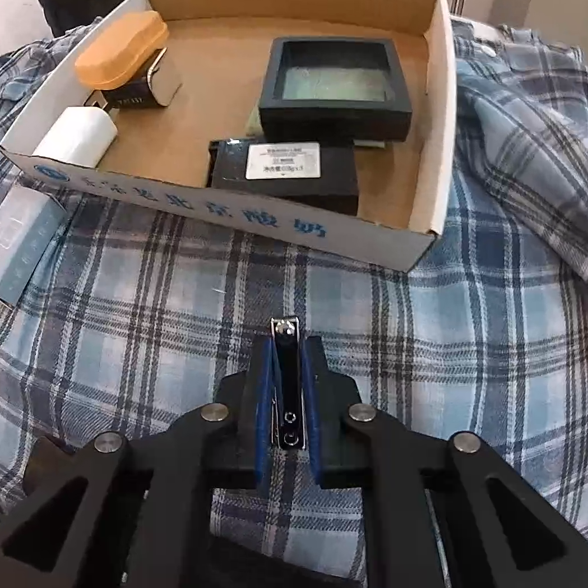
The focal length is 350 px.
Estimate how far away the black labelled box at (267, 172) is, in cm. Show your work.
True size ~ 6.4 cm
Endpoints: (209, 168), (357, 180)
Size in the image = sqrt((357 - 209)**2 + (180 - 168)**2) = 148 px
Depth = focal length * true size / size in the image = 350 * 6.4 / 148 = 15.1 cm
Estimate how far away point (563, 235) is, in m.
0.123
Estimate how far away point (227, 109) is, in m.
0.185
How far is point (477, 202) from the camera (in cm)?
14.6
